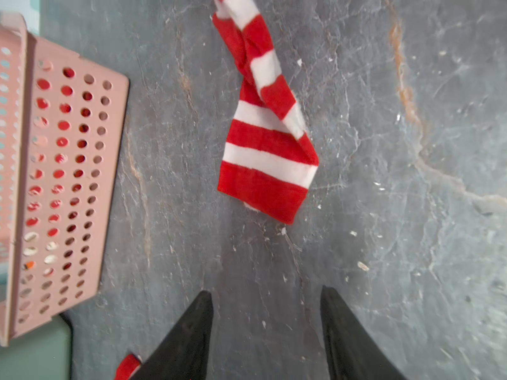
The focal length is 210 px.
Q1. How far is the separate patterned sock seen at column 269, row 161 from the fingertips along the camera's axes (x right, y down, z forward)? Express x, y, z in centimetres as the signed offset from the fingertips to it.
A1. 0.3, -6.5, 5.2

